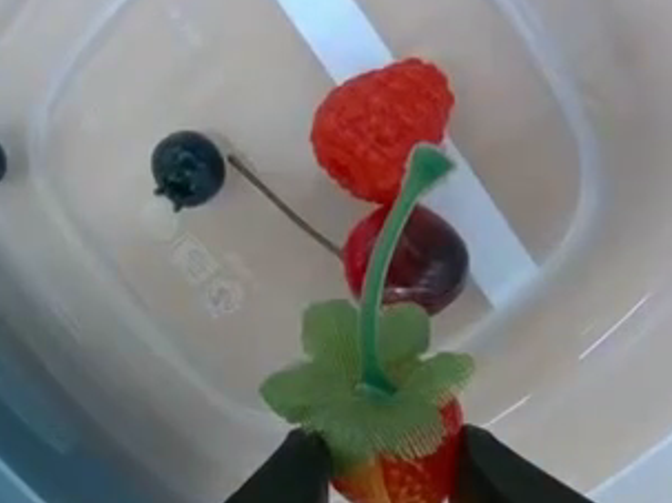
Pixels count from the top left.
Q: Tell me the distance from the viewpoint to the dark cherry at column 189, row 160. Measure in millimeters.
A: 148 millimeters.
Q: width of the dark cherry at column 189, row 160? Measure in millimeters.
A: 15 millimeters.
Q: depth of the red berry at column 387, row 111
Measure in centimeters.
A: 12.9 centimeters.
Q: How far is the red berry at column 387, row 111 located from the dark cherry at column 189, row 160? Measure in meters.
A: 0.043 meters.
